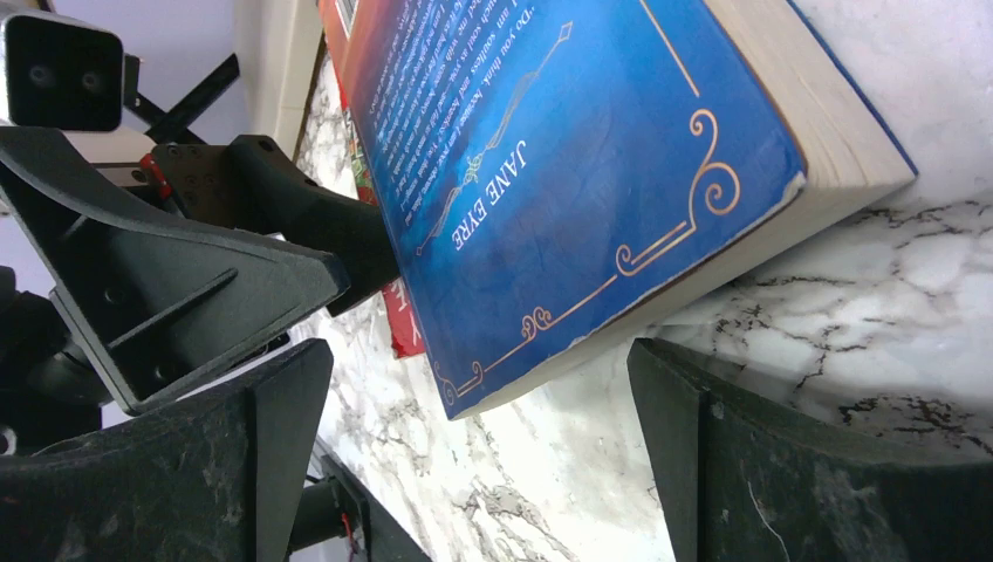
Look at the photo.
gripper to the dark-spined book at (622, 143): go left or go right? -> Right
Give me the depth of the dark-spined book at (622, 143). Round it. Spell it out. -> Nine centimetres
